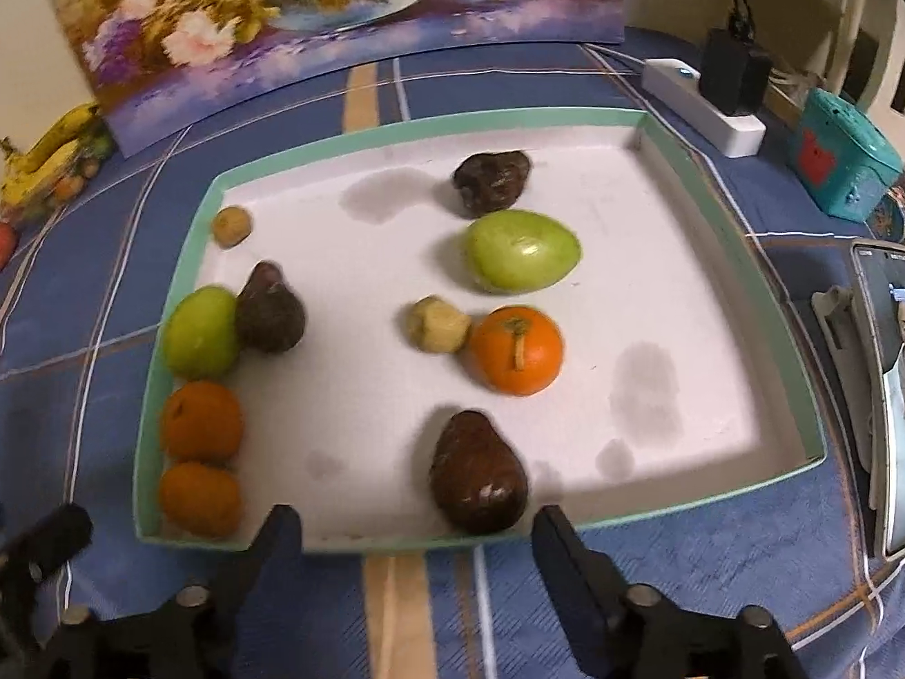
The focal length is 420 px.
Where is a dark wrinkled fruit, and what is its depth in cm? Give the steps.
Pixel: (478, 481)
Endpoints: (436, 505), (511, 449)
Size in the image = √((511 − 436)² + (505 − 449)²) = 94 px
True size ≈ 3.1 cm
Depth = focal length × true size ÷ size in the image = 420 × 3.1 ÷ 94 = 13.9 cm
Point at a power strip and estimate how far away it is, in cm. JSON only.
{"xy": [674, 91], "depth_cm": 22.4}
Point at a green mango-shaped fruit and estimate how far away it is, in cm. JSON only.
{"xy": [517, 251], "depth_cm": 16.1}
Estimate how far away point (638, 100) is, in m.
0.25
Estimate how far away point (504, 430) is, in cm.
16.7
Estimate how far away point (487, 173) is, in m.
0.18
